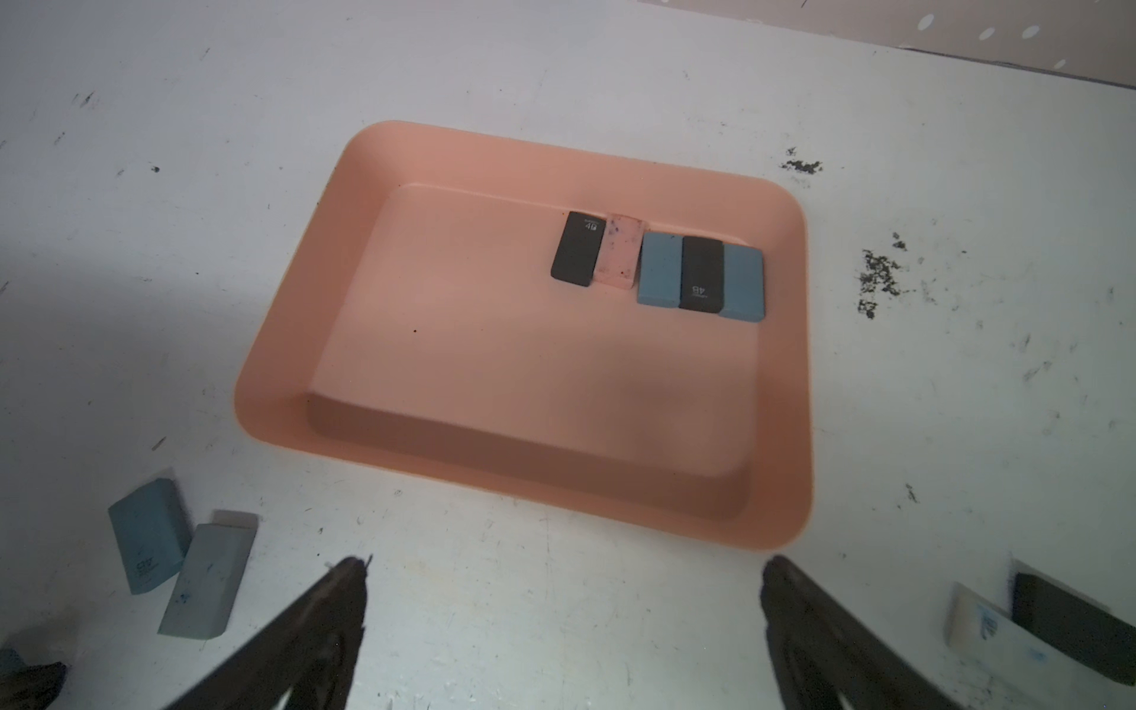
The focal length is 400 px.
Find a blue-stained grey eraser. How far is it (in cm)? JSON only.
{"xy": [148, 516], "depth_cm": 19.8}
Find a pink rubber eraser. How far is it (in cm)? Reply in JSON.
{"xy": [617, 262], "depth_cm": 24.6}
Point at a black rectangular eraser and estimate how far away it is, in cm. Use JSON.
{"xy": [574, 262], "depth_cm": 24.4}
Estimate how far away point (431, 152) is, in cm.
25.5
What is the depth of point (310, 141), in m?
0.292
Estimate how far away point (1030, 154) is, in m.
0.292
